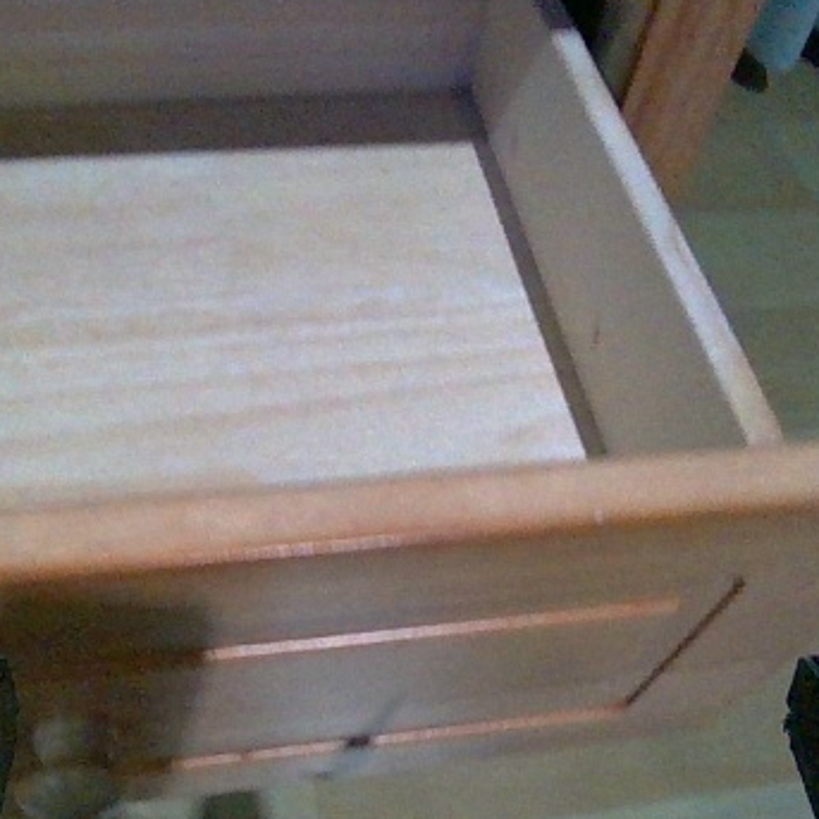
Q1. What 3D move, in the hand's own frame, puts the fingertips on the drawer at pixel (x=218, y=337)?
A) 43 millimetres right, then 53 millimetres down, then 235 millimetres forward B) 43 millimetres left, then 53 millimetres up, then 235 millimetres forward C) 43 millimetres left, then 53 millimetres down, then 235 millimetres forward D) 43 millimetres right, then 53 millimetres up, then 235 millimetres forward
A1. C

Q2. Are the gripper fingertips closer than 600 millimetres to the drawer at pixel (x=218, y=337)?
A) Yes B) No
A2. A

